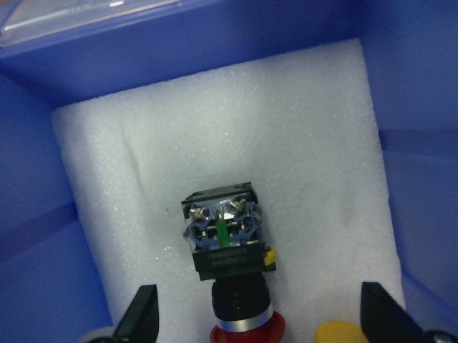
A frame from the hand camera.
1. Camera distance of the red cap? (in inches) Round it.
6 inches.
